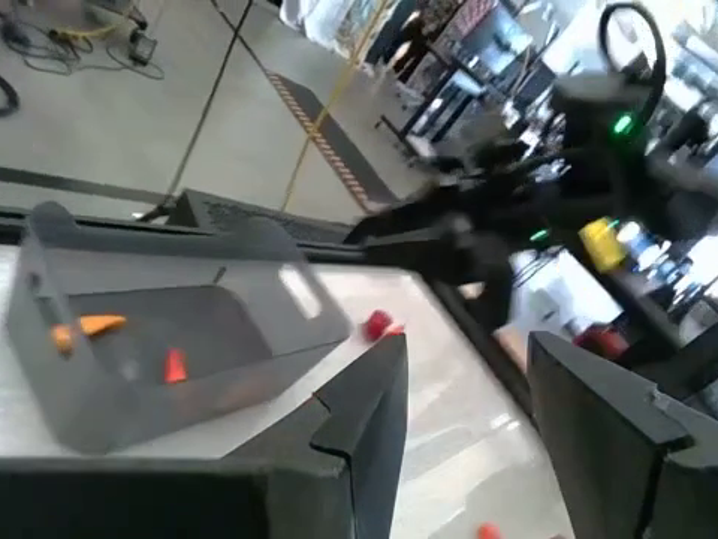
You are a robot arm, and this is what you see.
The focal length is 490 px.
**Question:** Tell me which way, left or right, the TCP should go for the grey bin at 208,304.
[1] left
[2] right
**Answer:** [1]

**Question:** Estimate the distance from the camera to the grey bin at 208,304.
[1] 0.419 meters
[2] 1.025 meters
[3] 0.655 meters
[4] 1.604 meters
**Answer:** [1]

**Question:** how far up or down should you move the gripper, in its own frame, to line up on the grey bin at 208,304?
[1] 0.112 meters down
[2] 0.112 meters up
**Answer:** [1]

